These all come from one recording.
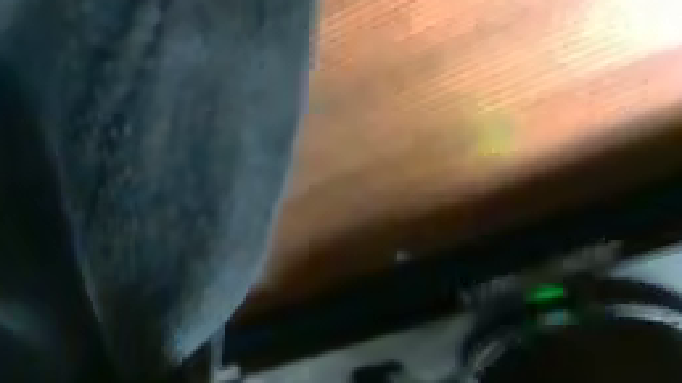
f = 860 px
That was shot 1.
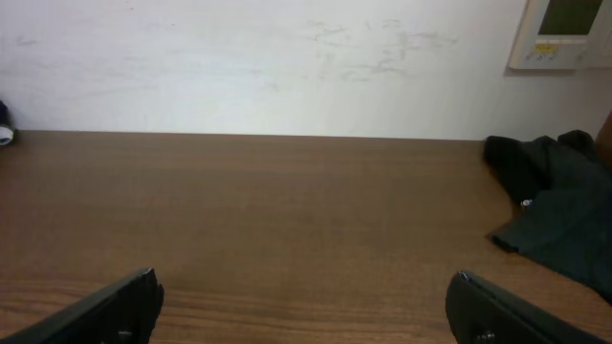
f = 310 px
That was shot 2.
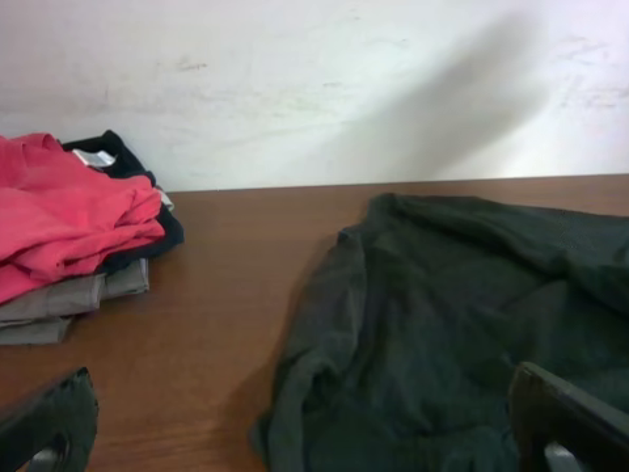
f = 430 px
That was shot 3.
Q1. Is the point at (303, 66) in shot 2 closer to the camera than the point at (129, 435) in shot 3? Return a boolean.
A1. false

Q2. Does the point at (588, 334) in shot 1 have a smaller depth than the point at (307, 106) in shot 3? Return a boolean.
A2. true

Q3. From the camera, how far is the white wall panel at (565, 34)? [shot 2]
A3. 50.5 cm

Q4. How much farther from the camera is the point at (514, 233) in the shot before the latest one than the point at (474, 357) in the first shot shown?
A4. 8.7 cm

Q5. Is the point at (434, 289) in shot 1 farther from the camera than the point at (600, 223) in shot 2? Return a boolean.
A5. false

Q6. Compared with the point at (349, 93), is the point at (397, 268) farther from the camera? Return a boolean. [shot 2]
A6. false

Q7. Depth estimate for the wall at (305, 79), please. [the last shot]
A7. 56.5 cm

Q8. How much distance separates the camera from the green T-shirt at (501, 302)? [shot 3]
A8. 40.5 cm

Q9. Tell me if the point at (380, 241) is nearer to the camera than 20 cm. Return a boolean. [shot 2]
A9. false

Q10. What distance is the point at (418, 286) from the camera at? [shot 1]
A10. 29.0 cm

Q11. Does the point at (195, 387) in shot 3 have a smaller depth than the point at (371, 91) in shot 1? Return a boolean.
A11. false

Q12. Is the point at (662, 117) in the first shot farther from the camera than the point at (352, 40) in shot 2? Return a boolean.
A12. false

